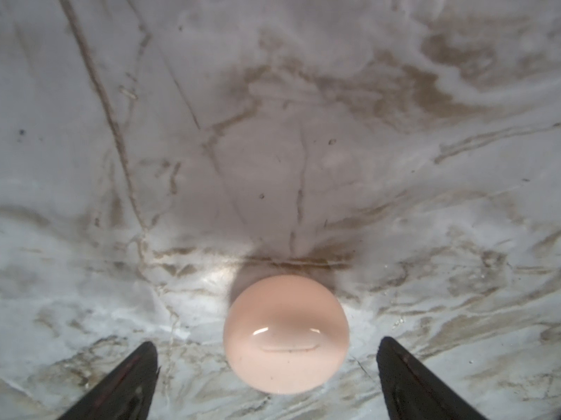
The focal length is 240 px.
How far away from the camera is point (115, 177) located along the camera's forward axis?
7.8cm

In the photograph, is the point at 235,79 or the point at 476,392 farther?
the point at 476,392

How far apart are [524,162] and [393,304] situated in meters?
0.068

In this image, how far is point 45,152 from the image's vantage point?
7.3cm

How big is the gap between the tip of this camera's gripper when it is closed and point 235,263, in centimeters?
3.7

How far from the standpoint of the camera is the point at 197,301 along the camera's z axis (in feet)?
0.322

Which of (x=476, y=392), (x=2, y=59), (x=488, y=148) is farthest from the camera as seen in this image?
(x=476, y=392)

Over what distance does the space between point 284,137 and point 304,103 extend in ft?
0.037

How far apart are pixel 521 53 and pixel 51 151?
0.491 ft

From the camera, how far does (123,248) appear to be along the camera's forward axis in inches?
3.43

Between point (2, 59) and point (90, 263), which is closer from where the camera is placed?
point (2, 59)

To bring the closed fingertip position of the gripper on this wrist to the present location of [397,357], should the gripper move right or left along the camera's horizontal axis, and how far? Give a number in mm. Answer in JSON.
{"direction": "right", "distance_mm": 47}

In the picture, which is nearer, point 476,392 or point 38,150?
point 38,150

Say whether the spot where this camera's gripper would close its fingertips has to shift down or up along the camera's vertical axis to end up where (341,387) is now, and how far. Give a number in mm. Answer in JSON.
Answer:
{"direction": "down", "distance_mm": 34}

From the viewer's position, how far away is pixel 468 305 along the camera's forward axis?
4.38 inches

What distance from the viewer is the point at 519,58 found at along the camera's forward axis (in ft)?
0.258

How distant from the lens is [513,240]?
10.1 cm

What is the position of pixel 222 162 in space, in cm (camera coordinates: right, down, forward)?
(-2.0, -1.5, 8.0)

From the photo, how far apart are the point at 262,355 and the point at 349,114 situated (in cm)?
8.3

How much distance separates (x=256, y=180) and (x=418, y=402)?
0.264 feet

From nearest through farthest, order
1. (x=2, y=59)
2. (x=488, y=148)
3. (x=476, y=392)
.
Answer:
(x=2, y=59)
(x=488, y=148)
(x=476, y=392)

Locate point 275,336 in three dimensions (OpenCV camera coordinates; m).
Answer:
(-0.002, 0.042, 0.082)

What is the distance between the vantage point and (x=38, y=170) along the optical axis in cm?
7.5

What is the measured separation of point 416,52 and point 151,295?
12.4 centimetres

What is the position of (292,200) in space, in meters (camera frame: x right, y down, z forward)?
(0.004, -0.003, 0.087)

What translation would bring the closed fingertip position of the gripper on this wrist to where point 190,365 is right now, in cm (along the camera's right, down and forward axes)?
(-3.8, 1.7, 1.9)

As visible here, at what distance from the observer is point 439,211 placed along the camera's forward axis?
9.4cm
